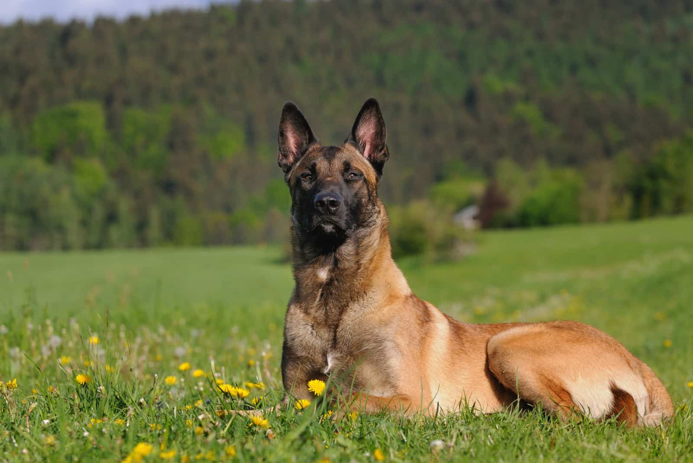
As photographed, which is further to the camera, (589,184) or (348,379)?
(589,184)

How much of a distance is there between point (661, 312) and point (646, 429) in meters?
11.9

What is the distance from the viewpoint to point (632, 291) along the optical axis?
58.0ft

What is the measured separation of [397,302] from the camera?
167 inches

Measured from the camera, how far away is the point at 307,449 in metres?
2.66

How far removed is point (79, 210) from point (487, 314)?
50.5 m

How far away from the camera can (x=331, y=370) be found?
3.96m

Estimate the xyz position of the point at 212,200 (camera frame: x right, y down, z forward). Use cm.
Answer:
(-1777, -415, 7788)

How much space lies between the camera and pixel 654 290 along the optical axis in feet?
56.0

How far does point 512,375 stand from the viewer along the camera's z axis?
13.8 feet

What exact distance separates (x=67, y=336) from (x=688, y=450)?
560 centimetres

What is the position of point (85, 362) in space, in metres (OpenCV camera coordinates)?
(-2.14, 1.07, 4.82)

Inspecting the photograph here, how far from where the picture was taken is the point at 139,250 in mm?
49375

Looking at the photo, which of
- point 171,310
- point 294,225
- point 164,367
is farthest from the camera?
point 171,310

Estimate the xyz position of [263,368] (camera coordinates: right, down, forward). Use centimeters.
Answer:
(-80, 133, 571)

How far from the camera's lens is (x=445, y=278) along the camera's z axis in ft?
101

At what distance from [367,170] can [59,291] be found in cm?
1956

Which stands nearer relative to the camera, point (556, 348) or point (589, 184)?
point (556, 348)

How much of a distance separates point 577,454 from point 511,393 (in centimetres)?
149

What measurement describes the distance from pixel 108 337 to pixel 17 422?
3051 mm

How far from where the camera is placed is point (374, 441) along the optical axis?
2.95 m

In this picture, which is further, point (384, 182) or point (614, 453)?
point (384, 182)

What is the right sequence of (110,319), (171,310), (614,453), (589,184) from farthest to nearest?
(589,184), (171,310), (110,319), (614,453)
